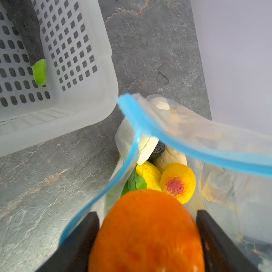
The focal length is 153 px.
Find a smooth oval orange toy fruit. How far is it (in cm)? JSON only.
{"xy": [148, 235], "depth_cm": 6.5}
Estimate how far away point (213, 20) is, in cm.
51.1
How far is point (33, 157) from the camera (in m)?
0.204
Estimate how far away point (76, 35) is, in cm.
16.6
